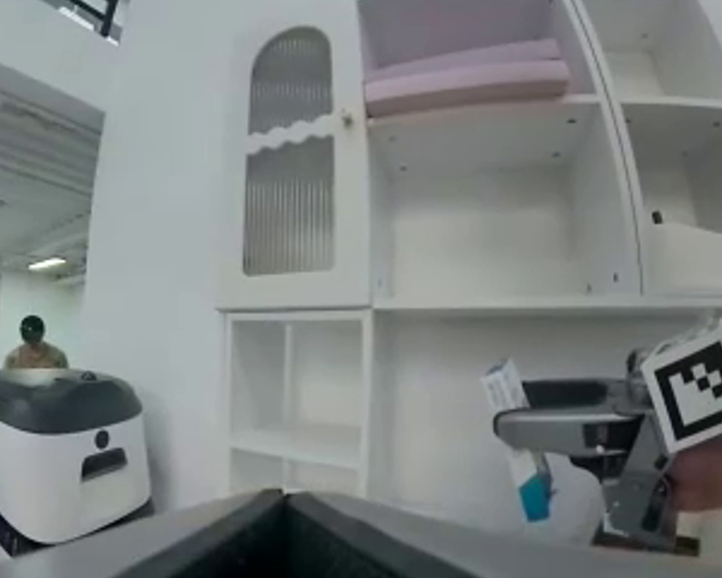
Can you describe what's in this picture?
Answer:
A robot gripper holds a slim white and blue item in front of a white shelving unit, with a black and white machine and a person off to the left.
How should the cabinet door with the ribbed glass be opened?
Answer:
Pull it gently by its small knob and avoid pressing on the glass.
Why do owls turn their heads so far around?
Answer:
Their eyes are fixed in their sockets, so they must turn their heads to look around.
Are the camera and the surface at (227, 348) more than 54 inches apart? Answer in JSON.
Answer:
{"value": false}
Which would the camera see as farther away: the package at (521, 468) or the surface at (42, 186)? Answer in JSON.
Answer:
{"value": "surface at (42, 186)"}
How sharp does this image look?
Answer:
Somewhat soft and slightly blurry.
